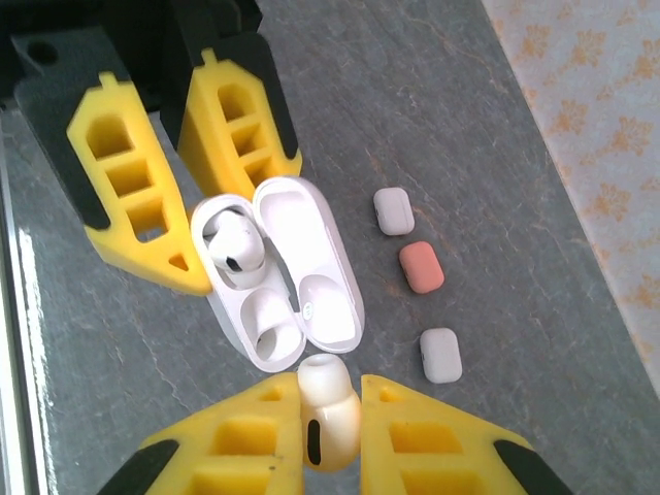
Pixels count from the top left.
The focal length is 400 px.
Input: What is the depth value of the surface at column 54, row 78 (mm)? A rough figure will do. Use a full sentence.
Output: The distance from the camera to the surface at column 54, row 78 is 96 millimetres.
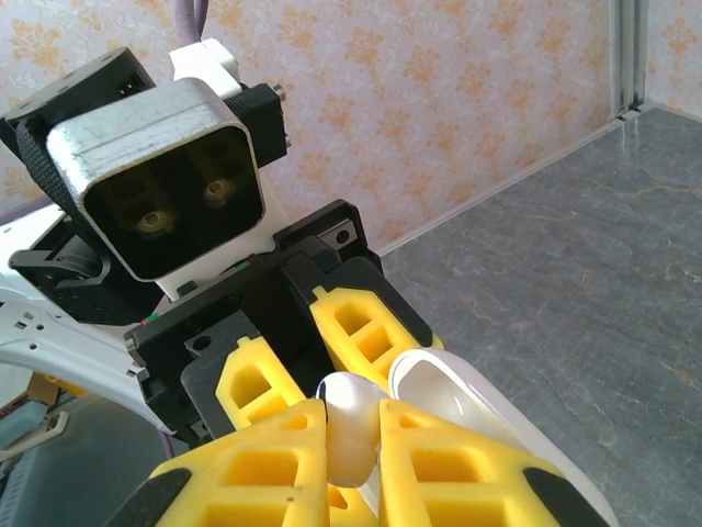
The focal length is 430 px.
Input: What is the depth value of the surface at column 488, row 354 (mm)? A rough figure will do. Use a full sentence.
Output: The distance from the camera to the surface at column 488, row 354 is 508 millimetres.
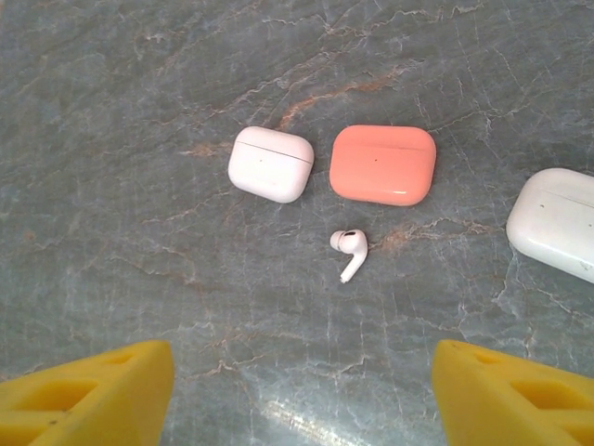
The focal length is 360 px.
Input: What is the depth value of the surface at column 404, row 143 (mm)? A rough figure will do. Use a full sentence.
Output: The distance from the camera to the surface at column 404, row 143 is 198 millimetres.
